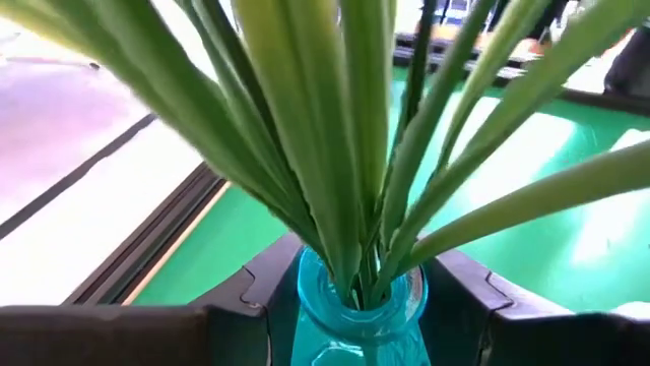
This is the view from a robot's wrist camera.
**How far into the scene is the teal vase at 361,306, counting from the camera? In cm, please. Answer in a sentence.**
From where the picture was taken, the teal vase at 361,306 is about 8.9 centimetres away.

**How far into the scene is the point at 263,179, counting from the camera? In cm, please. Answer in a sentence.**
From where the picture was taken, the point at 263,179 is about 7.2 centimetres away.

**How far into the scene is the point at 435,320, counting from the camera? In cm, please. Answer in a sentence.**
From where the picture was taken, the point at 435,320 is about 8.1 centimetres away.

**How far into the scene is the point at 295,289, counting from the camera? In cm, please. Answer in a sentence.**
From where the picture was taken, the point at 295,289 is about 8.3 centimetres away.

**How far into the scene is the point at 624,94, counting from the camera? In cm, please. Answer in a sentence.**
From where the picture was taken, the point at 624,94 is about 32.4 centimetres away.

